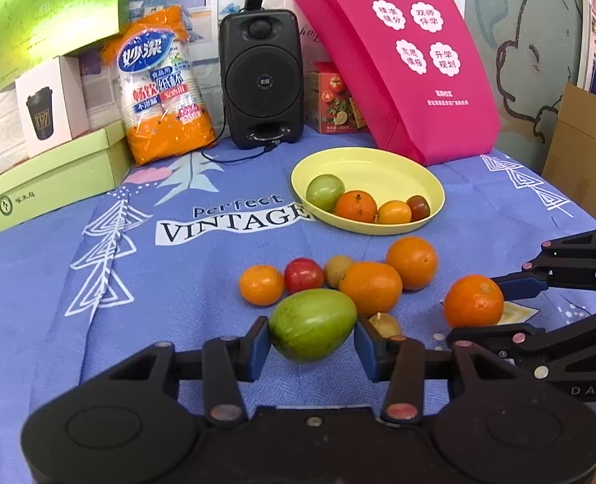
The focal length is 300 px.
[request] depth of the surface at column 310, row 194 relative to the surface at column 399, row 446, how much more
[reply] about 10.1 inches
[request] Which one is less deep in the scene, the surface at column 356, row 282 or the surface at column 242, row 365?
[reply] the surface at column 242, row 365
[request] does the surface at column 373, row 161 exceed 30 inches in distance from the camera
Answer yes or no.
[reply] no
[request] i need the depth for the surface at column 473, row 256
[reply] about 9.8 inches
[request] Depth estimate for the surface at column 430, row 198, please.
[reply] about 13.3 inches
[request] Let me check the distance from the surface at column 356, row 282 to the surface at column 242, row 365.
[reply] about 4.2 inches
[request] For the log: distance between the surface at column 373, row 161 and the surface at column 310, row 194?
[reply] about 6.1 inches
